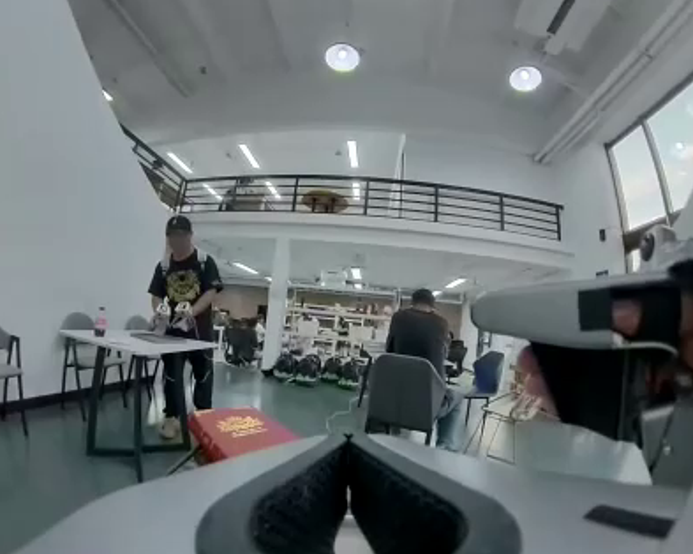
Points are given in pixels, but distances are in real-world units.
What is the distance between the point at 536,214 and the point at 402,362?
4966 millimetres

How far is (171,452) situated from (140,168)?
272.3cm

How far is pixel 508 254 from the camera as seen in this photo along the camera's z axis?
4254 millimetres

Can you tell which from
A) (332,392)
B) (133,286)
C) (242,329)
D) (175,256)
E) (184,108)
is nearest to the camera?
(175,256)

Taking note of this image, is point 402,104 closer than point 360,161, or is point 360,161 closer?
point 402,104

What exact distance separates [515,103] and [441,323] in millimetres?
5600

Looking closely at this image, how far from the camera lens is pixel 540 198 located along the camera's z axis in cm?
473.2

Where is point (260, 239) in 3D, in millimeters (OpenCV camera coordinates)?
(-1524, -691, 4601)

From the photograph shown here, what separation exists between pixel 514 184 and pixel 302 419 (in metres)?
5.648

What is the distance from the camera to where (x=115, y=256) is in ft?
6.989

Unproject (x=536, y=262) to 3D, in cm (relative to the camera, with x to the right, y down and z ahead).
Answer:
(337.8, -33.3, 420.9)

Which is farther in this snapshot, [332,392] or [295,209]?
[295,209]

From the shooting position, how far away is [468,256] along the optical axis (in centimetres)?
458.6

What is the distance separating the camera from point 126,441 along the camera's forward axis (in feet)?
3.963

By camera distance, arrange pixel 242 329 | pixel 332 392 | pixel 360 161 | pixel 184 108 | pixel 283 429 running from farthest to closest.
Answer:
1. pixel 360 161
2. pixel 184 108
3. pixel 242 329
4. pixel 332 392
5. pixel 283 429

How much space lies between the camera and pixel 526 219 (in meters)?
4.572

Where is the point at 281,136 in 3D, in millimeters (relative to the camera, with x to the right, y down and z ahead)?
(-1555, -3443, 6098)

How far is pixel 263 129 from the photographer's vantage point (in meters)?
5.089

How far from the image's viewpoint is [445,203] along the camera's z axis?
15.679 feet

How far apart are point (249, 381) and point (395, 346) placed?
8.566 ft

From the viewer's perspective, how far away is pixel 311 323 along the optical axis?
4.336m

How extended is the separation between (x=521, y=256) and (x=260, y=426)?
195.98 inches

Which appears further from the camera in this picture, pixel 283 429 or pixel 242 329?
pixel 242 329
